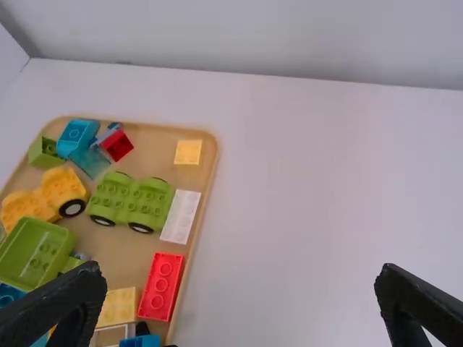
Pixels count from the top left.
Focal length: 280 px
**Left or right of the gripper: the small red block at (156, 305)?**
left

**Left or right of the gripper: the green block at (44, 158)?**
left

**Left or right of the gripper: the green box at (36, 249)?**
left

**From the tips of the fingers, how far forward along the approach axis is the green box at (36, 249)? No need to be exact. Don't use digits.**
one hundred seventy millimetres

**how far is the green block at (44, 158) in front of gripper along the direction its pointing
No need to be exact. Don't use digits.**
two hundred seventy-two millimetres

